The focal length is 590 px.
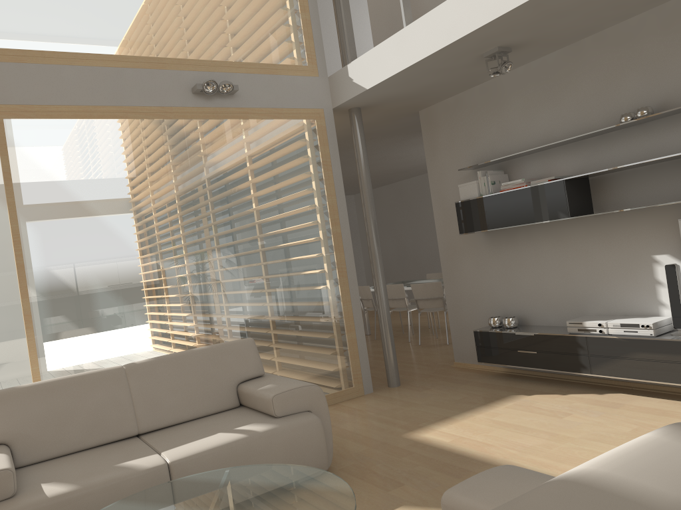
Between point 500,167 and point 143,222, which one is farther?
point 500,167

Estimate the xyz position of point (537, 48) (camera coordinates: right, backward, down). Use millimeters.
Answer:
(1530, -4576, -1607)

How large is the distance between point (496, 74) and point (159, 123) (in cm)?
265

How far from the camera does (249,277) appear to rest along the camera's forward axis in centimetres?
498

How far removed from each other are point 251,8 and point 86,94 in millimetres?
1662

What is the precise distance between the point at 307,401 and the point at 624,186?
9.23 ft

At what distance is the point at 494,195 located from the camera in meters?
5.05

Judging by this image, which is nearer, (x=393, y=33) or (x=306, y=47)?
(x=306, y=47)

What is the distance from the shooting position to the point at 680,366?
12.7ft

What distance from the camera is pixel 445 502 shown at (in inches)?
70.1

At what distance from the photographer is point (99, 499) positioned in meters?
2.80

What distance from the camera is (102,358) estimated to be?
14.2 ft

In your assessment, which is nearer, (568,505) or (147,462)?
(568,505)

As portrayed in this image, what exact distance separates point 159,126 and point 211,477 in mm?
2924

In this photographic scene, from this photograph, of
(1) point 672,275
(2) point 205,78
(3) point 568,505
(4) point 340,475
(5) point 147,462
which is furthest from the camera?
(2) point 205,78

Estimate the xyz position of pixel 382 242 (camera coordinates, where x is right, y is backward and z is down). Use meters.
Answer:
(0.94, -13.40, -0.29)

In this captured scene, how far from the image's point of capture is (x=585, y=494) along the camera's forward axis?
1070 millimetres

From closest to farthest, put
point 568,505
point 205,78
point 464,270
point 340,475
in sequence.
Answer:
1. point 568,505
2. point 340,475
3. point 205,78
4. point 464,270

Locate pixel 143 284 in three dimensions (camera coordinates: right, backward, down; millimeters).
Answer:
(-1506, -4520, 227)

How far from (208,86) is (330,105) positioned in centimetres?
123

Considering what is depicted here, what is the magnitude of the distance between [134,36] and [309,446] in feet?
11.1

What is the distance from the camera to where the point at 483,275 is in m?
5.69

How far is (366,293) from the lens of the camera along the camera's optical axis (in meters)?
8.85
